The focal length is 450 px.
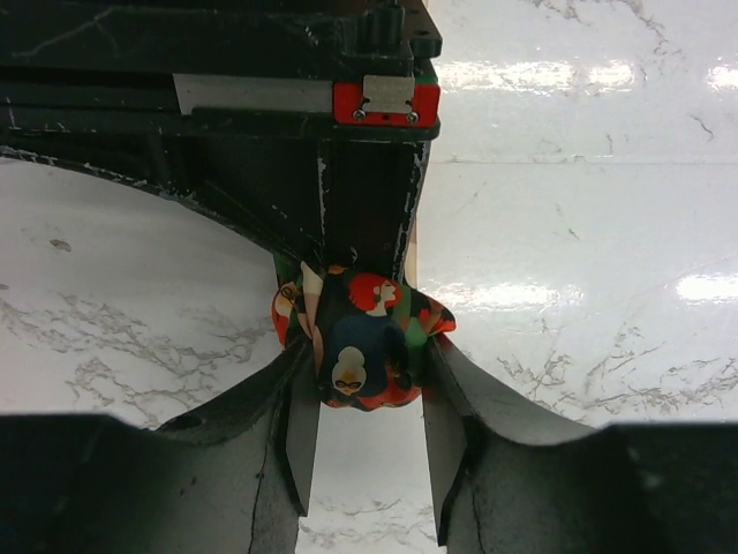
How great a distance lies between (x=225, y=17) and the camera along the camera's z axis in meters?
0.07

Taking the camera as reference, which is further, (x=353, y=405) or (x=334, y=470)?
(x=334, y=470)

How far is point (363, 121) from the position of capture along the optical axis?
0.09 metres

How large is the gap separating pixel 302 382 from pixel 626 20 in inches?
6.46

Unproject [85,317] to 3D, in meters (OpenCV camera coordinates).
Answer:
(-0.109, 0.015, 0.169)

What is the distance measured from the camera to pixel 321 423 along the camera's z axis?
0.606ft

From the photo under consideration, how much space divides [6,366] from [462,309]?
177 mm

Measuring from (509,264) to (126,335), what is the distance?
0.489 feet

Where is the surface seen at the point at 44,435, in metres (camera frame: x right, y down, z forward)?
(-0.025, 0.012, 0.034)

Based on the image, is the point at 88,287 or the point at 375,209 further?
the point at 88,287

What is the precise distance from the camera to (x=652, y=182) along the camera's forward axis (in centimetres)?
17.1

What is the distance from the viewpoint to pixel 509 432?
0.07 meters

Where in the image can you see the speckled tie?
(360, 346)

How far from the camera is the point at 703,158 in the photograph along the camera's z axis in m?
0.17

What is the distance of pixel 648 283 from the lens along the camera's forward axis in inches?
7.08

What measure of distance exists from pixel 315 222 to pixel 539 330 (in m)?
0.10

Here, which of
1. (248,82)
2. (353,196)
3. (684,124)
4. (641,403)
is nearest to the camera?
(248,82)

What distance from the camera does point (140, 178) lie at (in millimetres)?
107
